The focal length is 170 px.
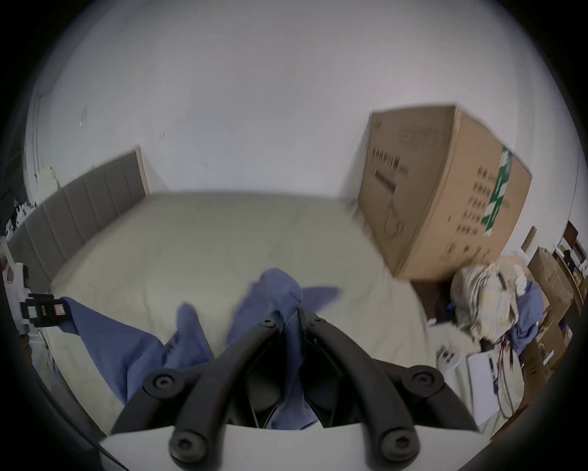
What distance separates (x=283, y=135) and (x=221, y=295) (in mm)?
783

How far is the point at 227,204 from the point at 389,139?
36.03 inches

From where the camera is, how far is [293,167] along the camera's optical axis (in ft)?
2.973

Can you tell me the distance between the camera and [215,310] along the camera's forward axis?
0.435 metres

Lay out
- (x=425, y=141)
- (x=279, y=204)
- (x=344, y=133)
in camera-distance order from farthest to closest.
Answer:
(x=279, y=204)
(x=344, y=133)
(x=425, y=141)

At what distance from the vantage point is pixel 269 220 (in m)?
0.883

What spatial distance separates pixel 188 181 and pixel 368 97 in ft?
3.814

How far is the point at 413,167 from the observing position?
38.4 centimetres

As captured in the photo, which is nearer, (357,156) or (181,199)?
(357,156)

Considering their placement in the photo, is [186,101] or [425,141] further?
[186,101]

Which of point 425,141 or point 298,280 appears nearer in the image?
point 425,141

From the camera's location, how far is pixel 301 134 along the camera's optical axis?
80.2cm

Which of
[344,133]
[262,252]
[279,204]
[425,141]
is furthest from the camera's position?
[279,204]

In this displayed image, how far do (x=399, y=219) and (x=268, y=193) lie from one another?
738 mm

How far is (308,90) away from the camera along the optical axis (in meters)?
0.667

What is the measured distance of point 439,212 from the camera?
1.047 ft

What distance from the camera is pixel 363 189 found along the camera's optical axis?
82.7 cm

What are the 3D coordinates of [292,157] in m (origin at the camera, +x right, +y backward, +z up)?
(-0.008, -0.875, 0.415)

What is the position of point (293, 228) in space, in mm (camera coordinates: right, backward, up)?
(-2, -831, 37)

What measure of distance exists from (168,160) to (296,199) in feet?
2.942

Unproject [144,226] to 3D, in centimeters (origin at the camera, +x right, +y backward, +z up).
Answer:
(-85.6, -76.6, 5.6)

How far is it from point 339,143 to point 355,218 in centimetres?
41.3

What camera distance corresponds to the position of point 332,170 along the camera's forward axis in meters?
0.900
